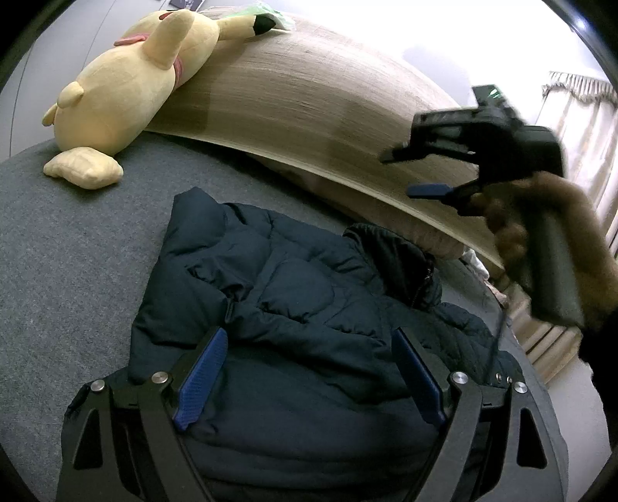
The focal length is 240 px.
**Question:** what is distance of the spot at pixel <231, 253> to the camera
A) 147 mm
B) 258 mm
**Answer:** A

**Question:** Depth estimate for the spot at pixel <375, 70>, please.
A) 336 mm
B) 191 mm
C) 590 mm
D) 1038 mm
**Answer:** A

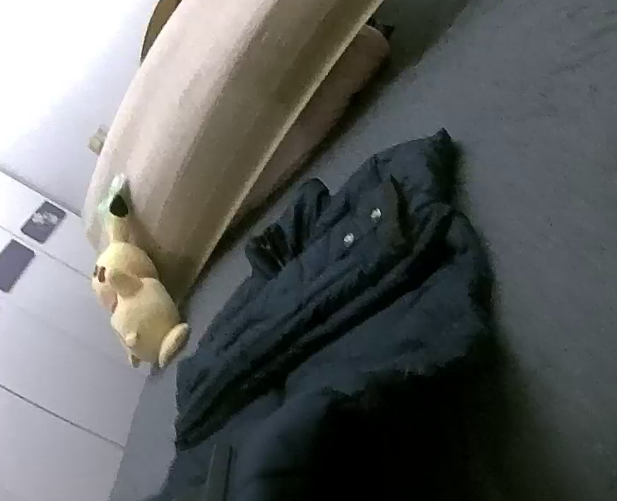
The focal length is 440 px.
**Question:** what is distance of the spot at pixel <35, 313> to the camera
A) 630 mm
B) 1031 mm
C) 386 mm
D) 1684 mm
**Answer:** D

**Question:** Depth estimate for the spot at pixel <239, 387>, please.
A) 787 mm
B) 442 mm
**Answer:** B

